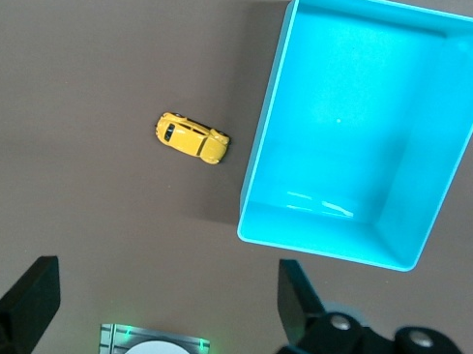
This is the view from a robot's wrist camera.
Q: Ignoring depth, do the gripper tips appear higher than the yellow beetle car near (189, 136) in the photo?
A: No
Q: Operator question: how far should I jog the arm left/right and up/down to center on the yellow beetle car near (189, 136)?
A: Right: 0.003 m, then up: 0.010 m
